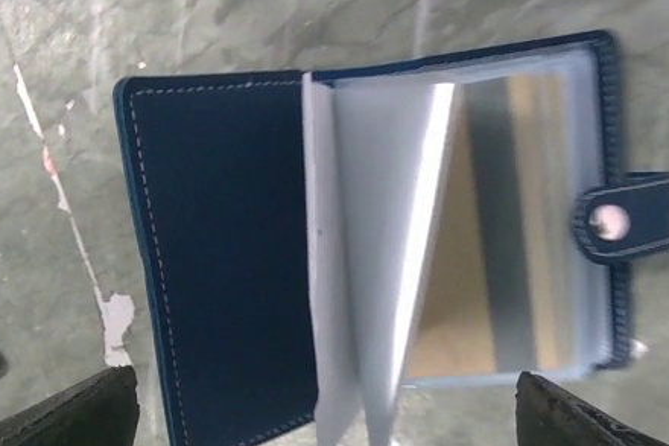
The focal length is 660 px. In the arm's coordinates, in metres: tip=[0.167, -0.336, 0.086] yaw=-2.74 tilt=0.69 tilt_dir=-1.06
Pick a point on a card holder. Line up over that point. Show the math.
Card holder: pixel (230, 166)
Going straight down, the gripper lands at: (331, 366)
Gap right in the image ≈ -0.028 m
Gap up in the image ≈ 0.048 m
Image right, in the arm's axes = (cos(yaw), sin(yaw)) = (cos(-2.74), sin(-2.74)) = (-0.920, -0.391)
Image up, in the arm's axes = (-sin(yaw), cos(yaw)) = (0.391, -0.920)
Move = gap right × image right + gap up × image up = -0.028 × (-0.920, -0.391) + 0.048 × (0.391, -0.920) = (0.045, -0.033) m
Goal = tip + move = (0.167, -0.336) + (0.045, -0.033) = (0.212, -0.369) m
Distance to move = √(0.045² + (-0.033)²) = 0.056 m
Lined up before the move (within 0.02 m)? 0.056 ≥ 0.02, so no
